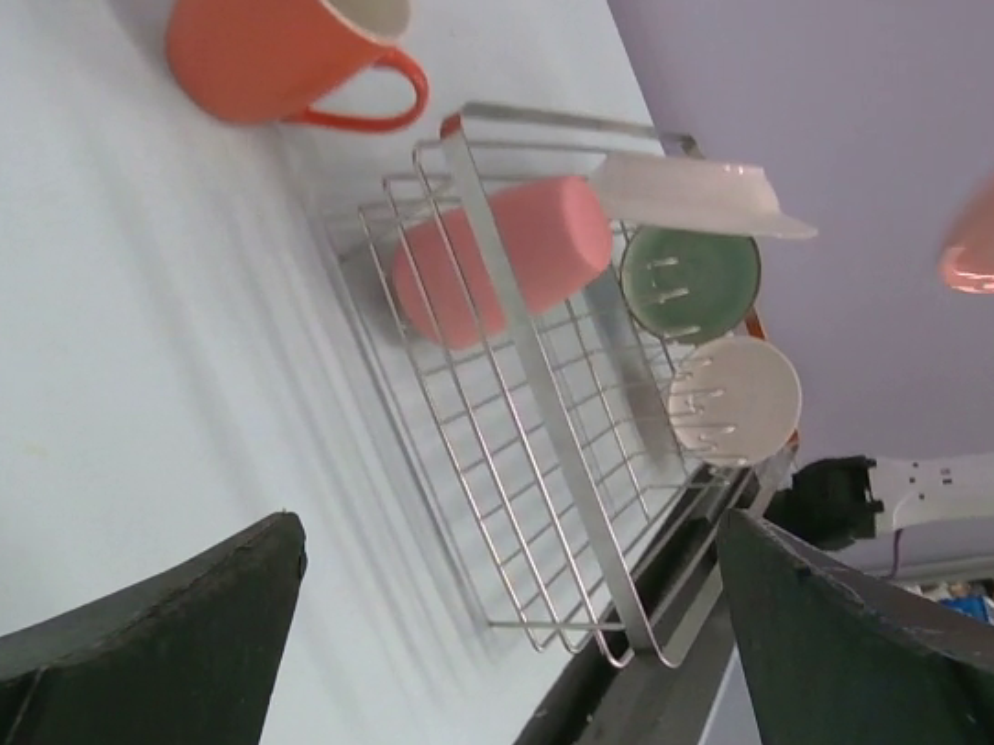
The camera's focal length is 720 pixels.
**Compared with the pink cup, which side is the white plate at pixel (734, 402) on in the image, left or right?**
Right.

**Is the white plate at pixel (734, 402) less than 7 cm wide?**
No.

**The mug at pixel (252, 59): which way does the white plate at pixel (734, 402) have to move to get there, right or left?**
Left.

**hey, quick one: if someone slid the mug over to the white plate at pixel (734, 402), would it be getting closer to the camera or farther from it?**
Farther.

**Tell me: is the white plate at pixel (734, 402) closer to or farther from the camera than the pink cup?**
Farther.

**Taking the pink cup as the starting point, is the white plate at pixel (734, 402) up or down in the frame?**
Down.

